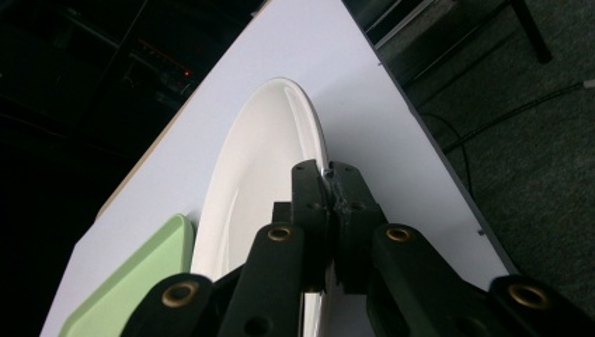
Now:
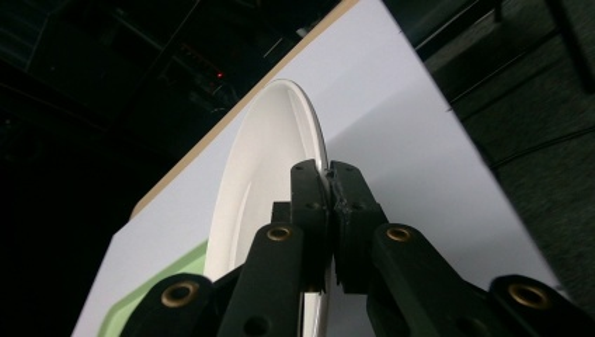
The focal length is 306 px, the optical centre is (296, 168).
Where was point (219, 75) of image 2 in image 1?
[186, 73]
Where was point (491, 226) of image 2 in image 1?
[416, 176]
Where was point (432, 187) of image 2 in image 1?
[361, 145]
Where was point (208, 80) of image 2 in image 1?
[175, 79]
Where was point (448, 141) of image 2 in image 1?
[376, 95]
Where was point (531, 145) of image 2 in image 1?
[493, 117]
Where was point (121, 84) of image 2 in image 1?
[80, 89]
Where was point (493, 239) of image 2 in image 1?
[418, 189]
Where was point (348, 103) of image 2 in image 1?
[286, 73]
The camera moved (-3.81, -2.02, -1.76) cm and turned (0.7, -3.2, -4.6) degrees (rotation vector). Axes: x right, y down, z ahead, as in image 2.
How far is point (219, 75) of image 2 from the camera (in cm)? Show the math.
Match in image 1: (186, 73)
Lens distortion: small
With the camera's turn undone = (186, 73) rotated by (-0.7, 3.2, 4.6) degrees = (213, 71)
Shift in x = 213 - 219 = -6 px, too small to triangulate
Estimated depth ≈ 197.7 cm
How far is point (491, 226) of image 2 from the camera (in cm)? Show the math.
Match in image 1: (416, 176)
Lens distortion: small
With the camera's turn undone = (416, 176) rotated by (-0.7, 3.2, 4.6) degrees = (435, 191)
Shift in x = 435 - 491 = -56 px
Pixels from centre = 435 - 296 = 139 px
Depth = (focal length * move right - pixels from centre * move ahead) / shift = (306 * (-3.81) - 139 * (-1.76)) / (-56) = (-1165.86 - (-244.64)) / (-56) = -921.22 / (-56) = 16.5 cm
